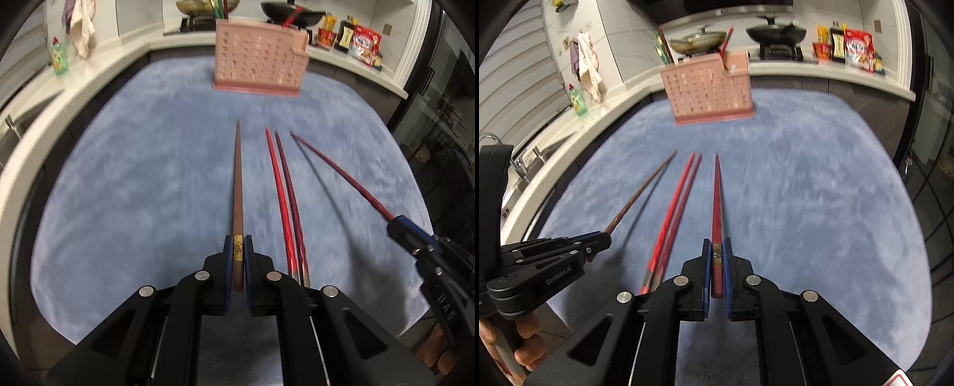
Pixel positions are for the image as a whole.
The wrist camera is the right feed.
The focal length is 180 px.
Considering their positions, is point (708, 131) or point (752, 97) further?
point (752, 97)

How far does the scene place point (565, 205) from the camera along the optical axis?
0.969 ft

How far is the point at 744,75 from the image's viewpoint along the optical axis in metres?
0.299

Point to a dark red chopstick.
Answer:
(716, 196)

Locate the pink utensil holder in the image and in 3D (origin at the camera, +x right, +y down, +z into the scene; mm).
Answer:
[707,89], at (-20, -224, 325)

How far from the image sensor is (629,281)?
0.576ft

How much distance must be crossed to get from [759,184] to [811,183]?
72 mm

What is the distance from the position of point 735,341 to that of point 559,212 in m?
0.403

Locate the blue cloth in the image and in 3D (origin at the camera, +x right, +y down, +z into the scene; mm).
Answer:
(805, 193), at (110, -8, 212)

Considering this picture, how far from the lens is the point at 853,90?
0.521 m

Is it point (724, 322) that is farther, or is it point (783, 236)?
point (783, 236)

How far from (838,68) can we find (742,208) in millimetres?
801

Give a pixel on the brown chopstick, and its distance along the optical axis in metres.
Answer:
[638,193], 0.259 metres

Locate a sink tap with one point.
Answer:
(491, 138)

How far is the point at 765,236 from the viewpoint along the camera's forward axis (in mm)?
187

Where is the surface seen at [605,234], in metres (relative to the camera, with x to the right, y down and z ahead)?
(-0.120, 0.037, 0.168)

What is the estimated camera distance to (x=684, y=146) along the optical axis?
1.076 ft

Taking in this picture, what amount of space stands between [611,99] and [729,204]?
917 millimetres

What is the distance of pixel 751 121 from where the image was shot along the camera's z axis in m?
0.354

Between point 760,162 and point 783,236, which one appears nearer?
point 783,236

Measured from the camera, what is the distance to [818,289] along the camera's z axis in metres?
0.139

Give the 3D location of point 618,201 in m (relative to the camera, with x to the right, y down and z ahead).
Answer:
(-0.157, 0.003, 0.263)
